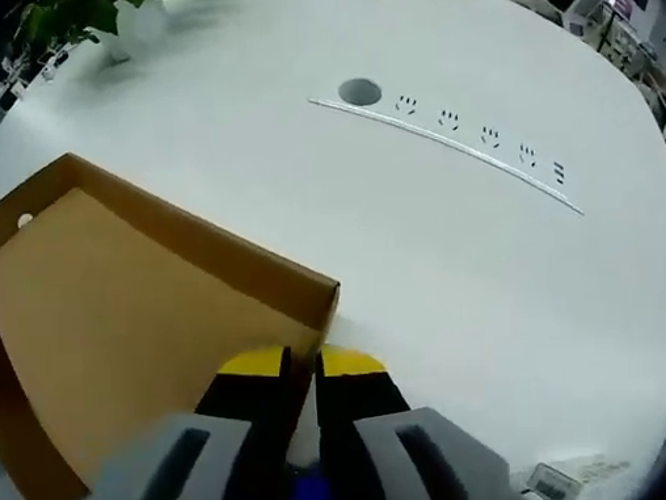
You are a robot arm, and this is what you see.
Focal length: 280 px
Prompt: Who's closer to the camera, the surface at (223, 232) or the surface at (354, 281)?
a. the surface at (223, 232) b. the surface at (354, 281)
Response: a

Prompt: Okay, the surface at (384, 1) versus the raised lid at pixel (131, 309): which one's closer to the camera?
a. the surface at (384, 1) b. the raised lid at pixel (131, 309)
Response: b

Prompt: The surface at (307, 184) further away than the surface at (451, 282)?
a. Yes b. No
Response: a

